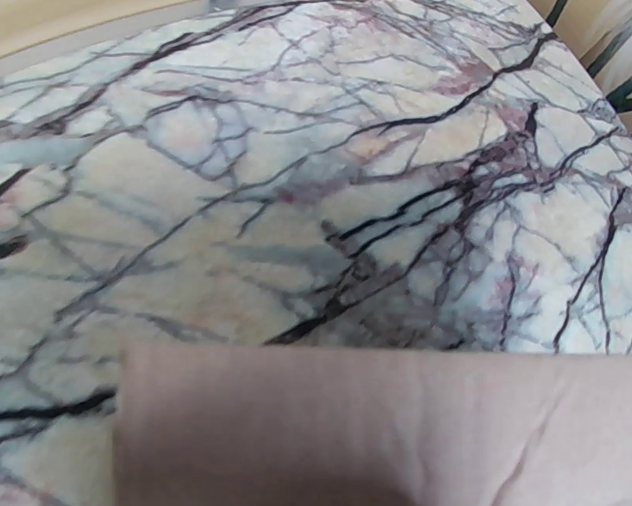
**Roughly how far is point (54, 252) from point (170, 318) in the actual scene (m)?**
0.072 metres

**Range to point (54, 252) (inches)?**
9.8 inches

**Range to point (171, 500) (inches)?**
3.3 inches

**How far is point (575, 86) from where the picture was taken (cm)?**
48.6 centimetres

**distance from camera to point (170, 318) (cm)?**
25.7 centimetres

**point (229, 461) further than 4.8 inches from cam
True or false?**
False

